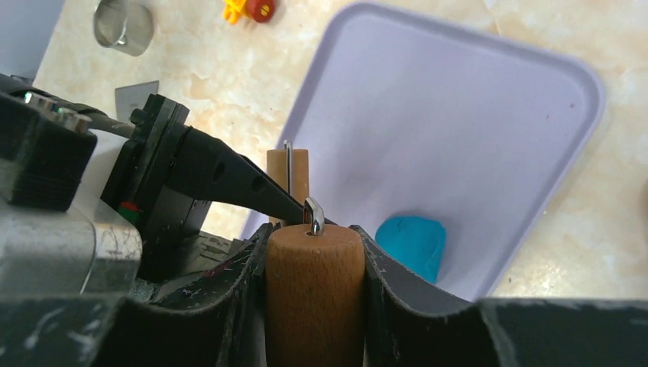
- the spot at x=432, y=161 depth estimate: 0.272 meters.
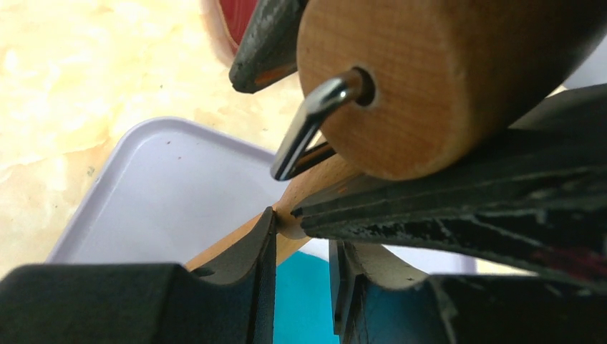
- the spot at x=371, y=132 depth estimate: 0.047 meters.
